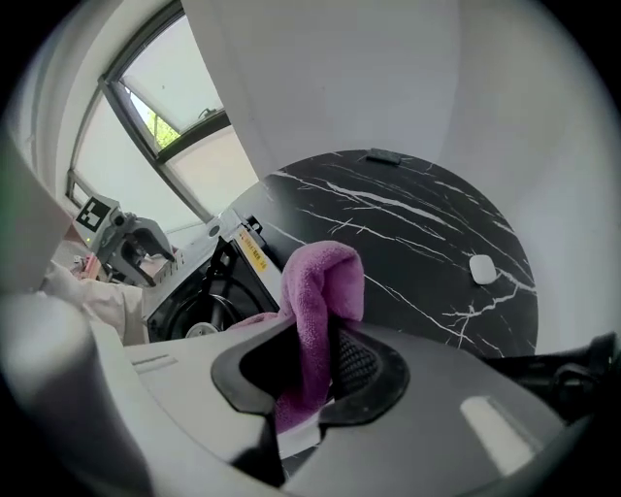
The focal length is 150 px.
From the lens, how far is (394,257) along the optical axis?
0.222 m

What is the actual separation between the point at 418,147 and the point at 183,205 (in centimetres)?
207.9

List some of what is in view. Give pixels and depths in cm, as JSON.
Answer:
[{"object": "cloth", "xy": [319, 282], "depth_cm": 9.1}]

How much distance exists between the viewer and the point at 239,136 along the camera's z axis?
1.752 ft

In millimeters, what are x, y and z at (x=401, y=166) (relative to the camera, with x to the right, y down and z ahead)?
(260, -226, 355)

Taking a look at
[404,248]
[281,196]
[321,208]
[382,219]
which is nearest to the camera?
[404,248]

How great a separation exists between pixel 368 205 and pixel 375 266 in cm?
14.0

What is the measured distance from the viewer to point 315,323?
8.3 centimetres

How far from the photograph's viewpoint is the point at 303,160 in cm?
45.7

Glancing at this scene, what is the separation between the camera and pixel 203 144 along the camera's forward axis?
0.814 meters

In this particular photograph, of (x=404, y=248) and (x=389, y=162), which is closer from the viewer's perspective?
(x=404, y=248)

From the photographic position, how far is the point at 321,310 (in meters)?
0.086

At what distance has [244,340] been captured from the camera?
0.207ft

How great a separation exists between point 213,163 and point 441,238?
143.9 centimetres

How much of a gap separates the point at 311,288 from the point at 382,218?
242 mm

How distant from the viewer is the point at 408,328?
0.538 feet

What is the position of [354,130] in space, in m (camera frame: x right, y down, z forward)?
(0.196, -0.516, 0.549)
